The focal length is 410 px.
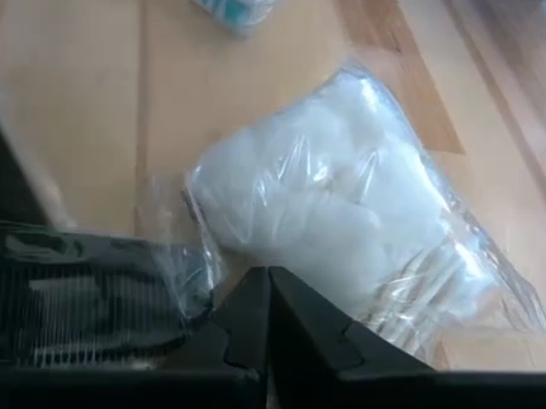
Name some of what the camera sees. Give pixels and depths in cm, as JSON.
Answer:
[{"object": "white sachet", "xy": [341, 231], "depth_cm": 12.8}]

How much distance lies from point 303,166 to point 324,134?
0.056 feet

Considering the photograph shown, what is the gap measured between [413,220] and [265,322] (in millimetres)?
84

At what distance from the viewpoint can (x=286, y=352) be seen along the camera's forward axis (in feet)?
0.26

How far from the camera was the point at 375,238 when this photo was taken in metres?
0.13

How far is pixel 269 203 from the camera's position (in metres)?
0.13

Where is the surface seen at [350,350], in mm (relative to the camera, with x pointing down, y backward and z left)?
(23, -64, -12)

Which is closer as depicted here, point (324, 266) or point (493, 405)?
point (493, 405)

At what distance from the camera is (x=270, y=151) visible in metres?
0.14

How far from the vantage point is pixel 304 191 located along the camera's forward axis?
13.1 cm

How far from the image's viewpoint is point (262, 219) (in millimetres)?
124

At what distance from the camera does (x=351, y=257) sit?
0.13 metres

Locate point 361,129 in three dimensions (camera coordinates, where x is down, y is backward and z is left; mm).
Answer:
(-27, -152, -31)

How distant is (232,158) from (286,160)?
0.058ft

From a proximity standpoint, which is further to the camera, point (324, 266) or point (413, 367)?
point (324, 266)

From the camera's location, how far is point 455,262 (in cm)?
14.0

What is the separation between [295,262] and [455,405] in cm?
8.6

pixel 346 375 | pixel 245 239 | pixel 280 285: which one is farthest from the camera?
pixel 245 239
